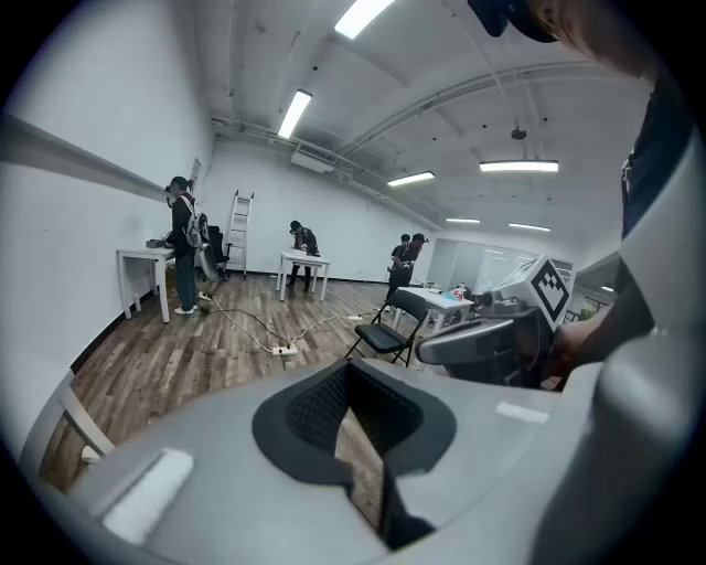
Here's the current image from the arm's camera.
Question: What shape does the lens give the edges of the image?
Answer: Rounded, with dark corners

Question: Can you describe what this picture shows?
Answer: A wide fisheye view of a white-walled room with a wood-look floor, where people work at white tables, with part of a gray gripper device in the foreground.

Question: Now find how far the surface at 248,163 is from the black chair at pixel 388,332. Use a full sentence.
Answer: The Euclidean distance from the black chair at pixel 388,332 to the surface at 248,163 measures 15.5 ft.

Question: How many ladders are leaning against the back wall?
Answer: There is one ladder.

Question: Distance of the surface at 242,242 from camera < 9 ft? (Y/N)
Answer: N.

Question: I'd like the distance from the camera to the black chair at pixel 388,332. Use a full sentence.
Answer: The photo places the black chair at pixel 388,332 at a depth of 5.1 ft.

